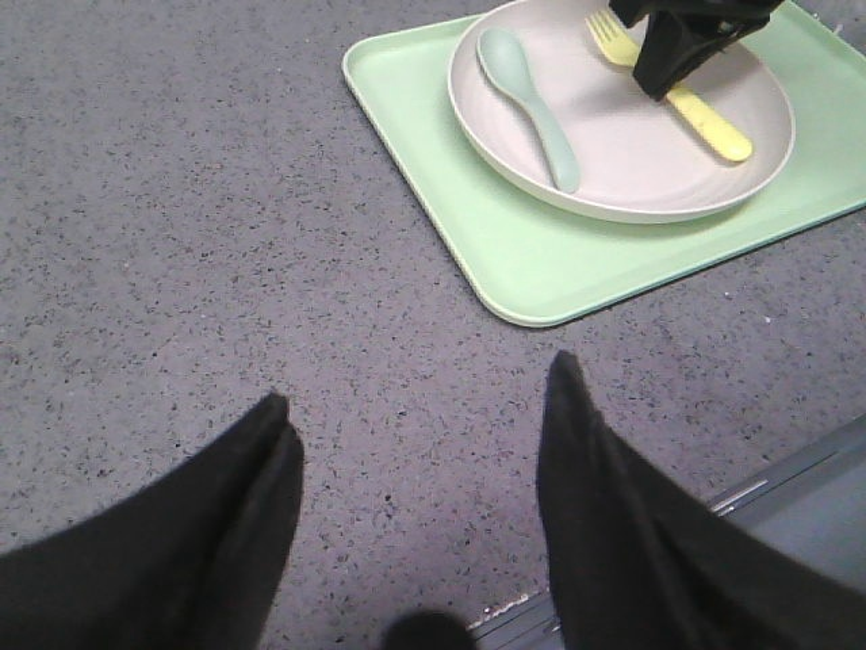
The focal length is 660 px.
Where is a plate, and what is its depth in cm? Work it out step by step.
Location: (647, 172)
Edges: (449, 63), (782, 167)
Apparent size = sqrt((782 - 449)**2 + (167 - 63)**2) = 349 px
True size ~ 21.6 cm
Depth = focal length * true size / apparent size = 660 * 21.6 / 349 = 40.8 cm
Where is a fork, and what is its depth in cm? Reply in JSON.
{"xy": [620, 50], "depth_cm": 49.3}
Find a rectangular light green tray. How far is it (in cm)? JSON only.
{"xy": [543, 264], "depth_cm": 38.0}
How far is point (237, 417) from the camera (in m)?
0.317
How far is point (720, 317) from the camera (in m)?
0.368
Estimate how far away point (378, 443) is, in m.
0.313
